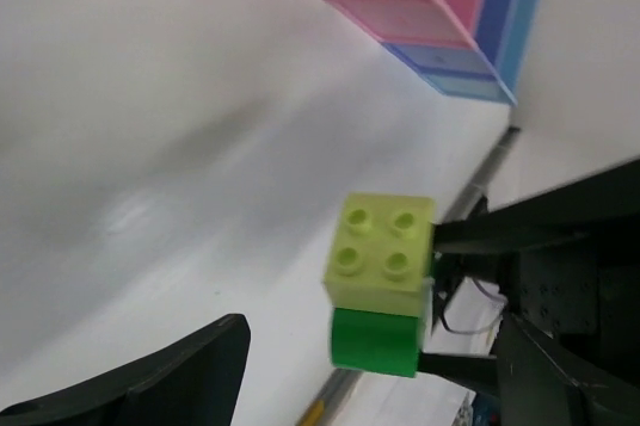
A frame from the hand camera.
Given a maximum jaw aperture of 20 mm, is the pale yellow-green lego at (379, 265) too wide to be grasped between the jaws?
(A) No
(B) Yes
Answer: B
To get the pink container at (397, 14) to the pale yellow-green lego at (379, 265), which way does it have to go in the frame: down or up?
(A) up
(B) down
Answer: B
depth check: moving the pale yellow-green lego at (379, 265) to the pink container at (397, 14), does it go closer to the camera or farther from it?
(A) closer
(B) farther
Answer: B
